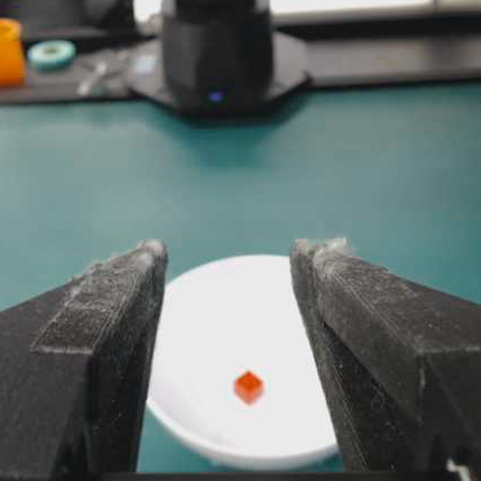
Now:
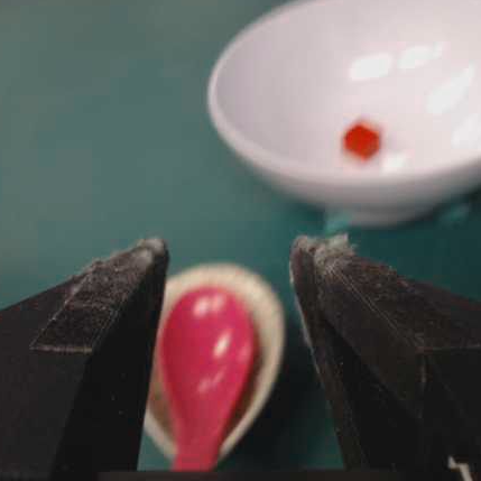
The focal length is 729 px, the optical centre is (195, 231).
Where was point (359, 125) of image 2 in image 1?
[247, 374]
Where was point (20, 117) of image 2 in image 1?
out of view
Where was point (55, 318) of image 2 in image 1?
on the gripper
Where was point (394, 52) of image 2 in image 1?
[281, 309]
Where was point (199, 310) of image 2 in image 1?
out of view
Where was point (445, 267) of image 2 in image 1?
out of view
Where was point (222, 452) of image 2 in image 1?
out of view
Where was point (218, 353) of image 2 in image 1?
out of view
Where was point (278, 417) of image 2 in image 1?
out of view
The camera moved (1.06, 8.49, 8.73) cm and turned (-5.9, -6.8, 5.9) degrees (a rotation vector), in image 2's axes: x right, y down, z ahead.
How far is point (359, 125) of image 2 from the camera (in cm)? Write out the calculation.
Same point in image 1: (247, 374)
Lens distortion: small
With the camera's turn undone = (247, 374) rotated by (5.9, 6.8, -5.9) degrees = (344, 289)
Parallax in y = 289 - 125 = 164 px
Pixels from centre = 289 - 231 = 58 px
Depth = (focal length * move down - pixels from centre * move ahead) / parallax = (729 * 8.49 - 58 * 8.73) / 164 = (6189.21 - 506.34) / 164 = 5682.87 / 164 = 34.7 cm
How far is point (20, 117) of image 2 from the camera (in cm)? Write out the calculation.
Same point in image 1: out of view, so can't triangulate
Estimated depth: about 47.1 cm
